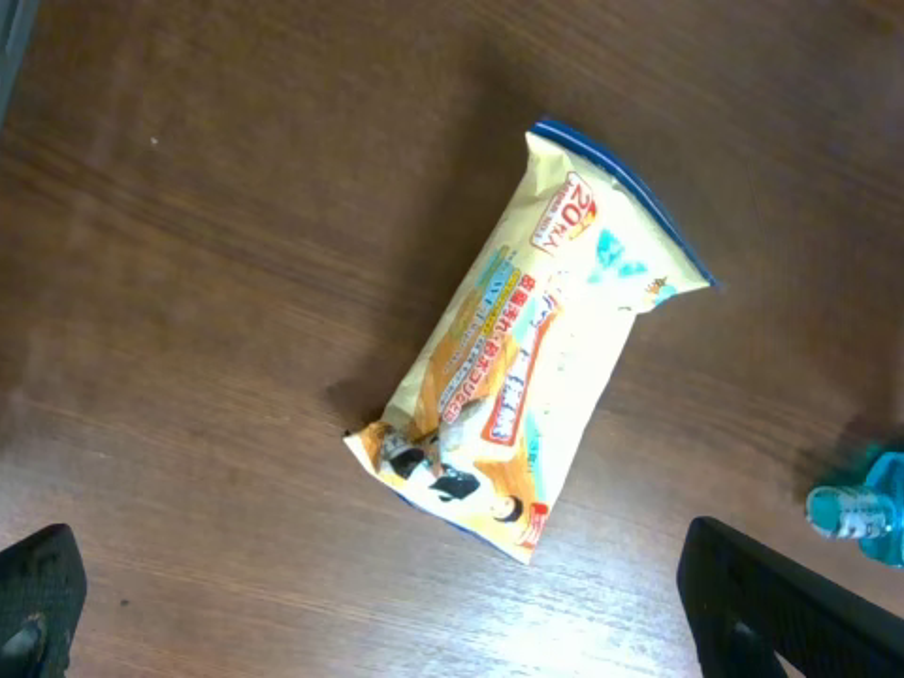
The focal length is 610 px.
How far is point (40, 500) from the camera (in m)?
0.322
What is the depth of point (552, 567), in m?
0.380
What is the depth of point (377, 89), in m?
0.318
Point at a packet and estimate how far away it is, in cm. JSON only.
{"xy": [469, 443], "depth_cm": 29.5}
